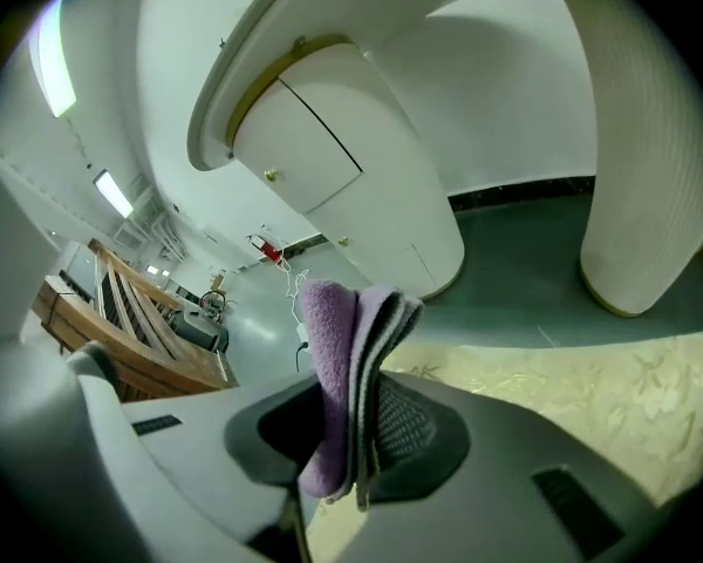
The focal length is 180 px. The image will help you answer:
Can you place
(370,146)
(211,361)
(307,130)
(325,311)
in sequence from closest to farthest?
1. (325,311)
2. (307,130)
3. (370,146)
4. (211,361)

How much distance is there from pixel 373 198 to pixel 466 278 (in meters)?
0.45

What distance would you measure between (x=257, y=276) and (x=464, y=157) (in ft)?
8.81

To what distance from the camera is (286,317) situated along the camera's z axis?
1243 millimetres

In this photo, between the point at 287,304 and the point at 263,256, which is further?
the point at 263,256

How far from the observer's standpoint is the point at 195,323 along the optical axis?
1.64m

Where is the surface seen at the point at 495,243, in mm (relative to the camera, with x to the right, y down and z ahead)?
(529, -139, 544)

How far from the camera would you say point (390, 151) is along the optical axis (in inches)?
11.48

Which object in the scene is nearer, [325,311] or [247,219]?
[325,311]

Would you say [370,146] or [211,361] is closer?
[370,146]

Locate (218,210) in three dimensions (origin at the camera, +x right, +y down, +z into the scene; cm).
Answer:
(-157.9, -84.7, 171.4)

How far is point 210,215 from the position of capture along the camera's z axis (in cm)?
191.3

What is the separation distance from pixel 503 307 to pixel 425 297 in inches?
9.83

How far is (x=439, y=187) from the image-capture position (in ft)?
1.35

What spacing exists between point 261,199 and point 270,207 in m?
0.09

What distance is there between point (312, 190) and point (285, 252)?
1.74 meters

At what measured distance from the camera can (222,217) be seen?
184.3cm

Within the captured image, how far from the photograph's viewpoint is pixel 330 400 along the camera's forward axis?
0.08 metres

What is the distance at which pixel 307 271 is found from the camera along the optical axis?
55.48 inches

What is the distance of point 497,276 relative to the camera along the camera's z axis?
0.49 metres

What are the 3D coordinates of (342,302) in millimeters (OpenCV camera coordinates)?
(-5, 11, 93)

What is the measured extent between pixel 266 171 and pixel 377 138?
0.23 meters

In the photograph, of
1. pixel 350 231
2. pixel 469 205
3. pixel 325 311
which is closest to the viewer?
pixel 325 311
